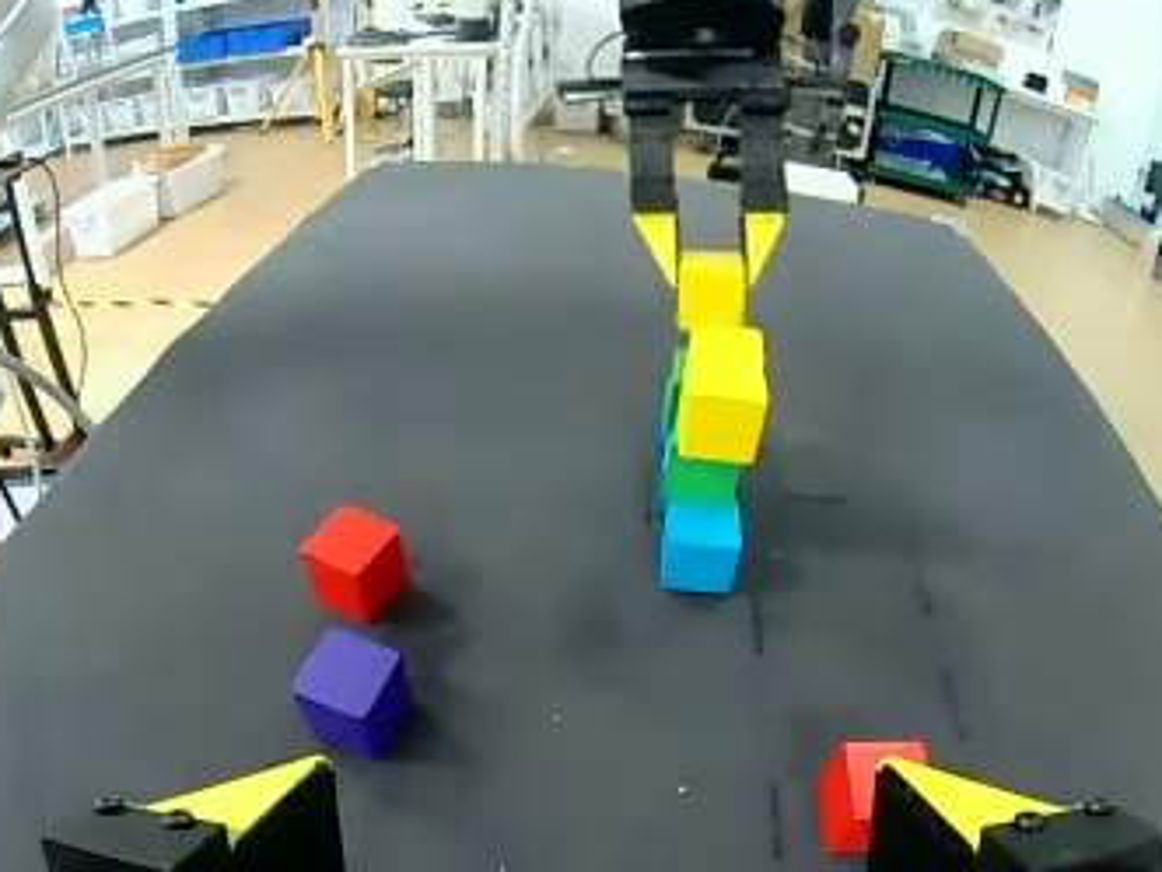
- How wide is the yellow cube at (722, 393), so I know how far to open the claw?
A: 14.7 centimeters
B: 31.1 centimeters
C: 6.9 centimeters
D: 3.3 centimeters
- D
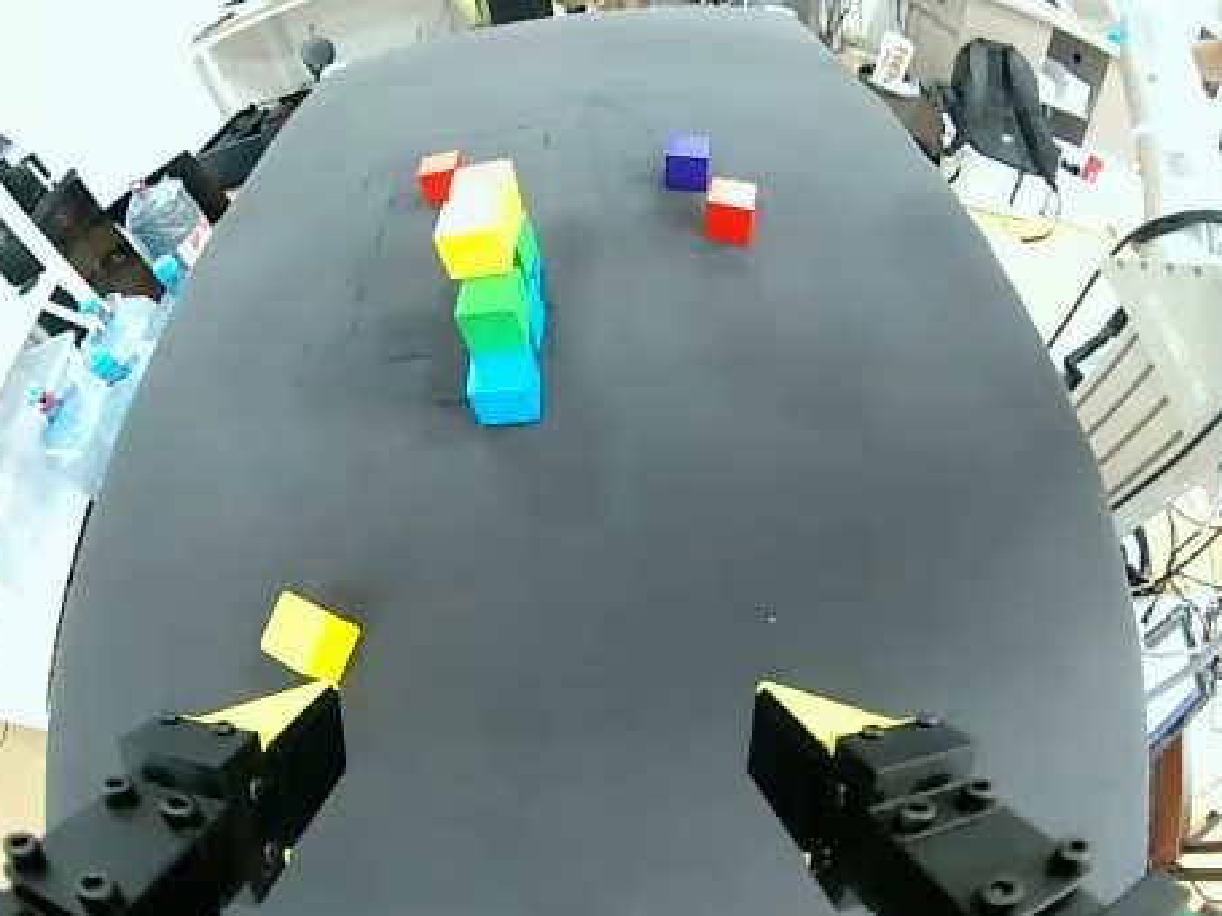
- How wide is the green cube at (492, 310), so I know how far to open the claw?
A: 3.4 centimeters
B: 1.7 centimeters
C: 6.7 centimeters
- A
